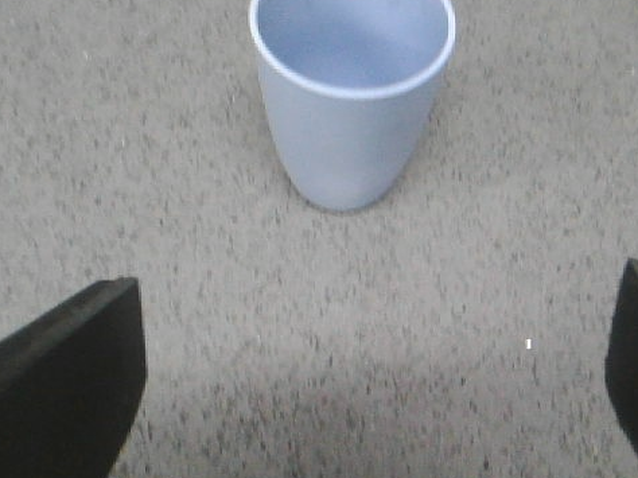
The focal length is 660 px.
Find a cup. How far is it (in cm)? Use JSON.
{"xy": [353, 26], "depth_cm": 30.0}
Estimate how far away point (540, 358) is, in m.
0.293
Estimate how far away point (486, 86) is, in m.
0.379
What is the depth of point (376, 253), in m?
0.314
